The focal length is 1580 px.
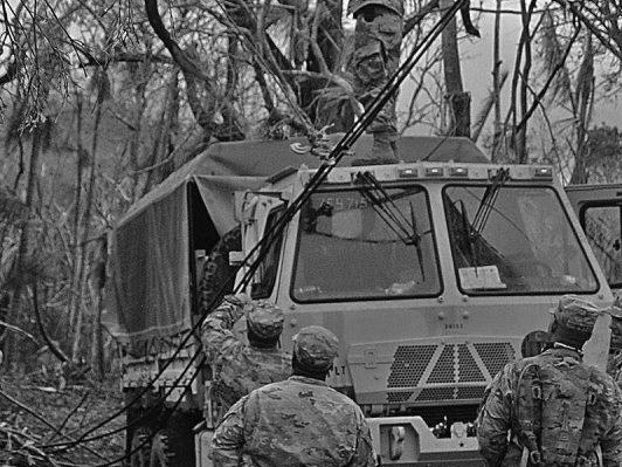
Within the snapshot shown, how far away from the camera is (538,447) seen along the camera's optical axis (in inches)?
261

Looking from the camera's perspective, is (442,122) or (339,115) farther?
(442,122)

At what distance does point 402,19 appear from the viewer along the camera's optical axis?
9.90m

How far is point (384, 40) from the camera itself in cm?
993

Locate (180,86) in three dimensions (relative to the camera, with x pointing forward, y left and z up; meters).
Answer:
(29.03, 2.36, 2.67)

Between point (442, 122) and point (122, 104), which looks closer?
point (442, 122)

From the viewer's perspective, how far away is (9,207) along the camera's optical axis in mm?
34480

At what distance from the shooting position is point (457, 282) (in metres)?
8.75

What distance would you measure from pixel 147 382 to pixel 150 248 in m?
1.02

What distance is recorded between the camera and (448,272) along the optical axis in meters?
8.77

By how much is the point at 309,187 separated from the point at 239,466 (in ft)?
6.68

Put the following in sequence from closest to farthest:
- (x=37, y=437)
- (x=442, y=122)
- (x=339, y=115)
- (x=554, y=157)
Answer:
(x=37, y=437) < (x=339, y=115) < (x=554, y=157) < (x=442, y=122)

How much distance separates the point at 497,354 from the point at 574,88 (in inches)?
497

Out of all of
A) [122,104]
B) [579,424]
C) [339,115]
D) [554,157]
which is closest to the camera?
[579,424]

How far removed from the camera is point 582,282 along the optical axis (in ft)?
29.6

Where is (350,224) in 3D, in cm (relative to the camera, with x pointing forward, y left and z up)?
(897, -22, 5)

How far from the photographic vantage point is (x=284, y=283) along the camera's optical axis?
28.6 feet

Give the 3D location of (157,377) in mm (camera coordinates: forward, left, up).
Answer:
(10542, 1016, -953)

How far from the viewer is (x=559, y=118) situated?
74.7 feet

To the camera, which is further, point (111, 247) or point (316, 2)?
point (316, 2)

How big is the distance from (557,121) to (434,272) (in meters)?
12.7

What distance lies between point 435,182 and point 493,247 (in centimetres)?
50

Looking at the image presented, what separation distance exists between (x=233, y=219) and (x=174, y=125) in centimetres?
2123
